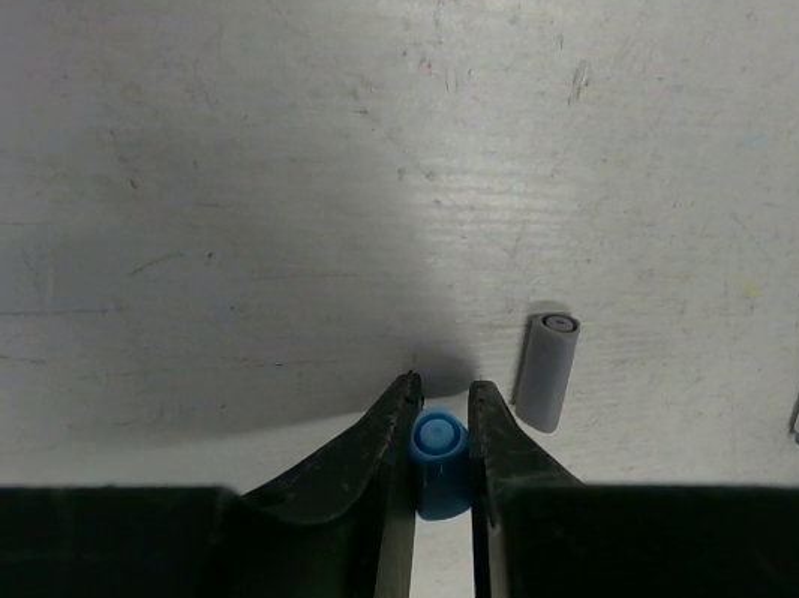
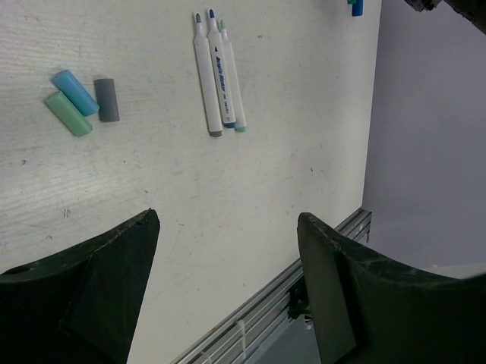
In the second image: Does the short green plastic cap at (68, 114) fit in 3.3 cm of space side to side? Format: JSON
{"estimate": true}

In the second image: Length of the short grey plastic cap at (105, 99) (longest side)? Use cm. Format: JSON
{"estimate_cm": 3.0}

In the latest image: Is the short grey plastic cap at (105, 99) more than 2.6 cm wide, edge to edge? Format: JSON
{"estimate": false}

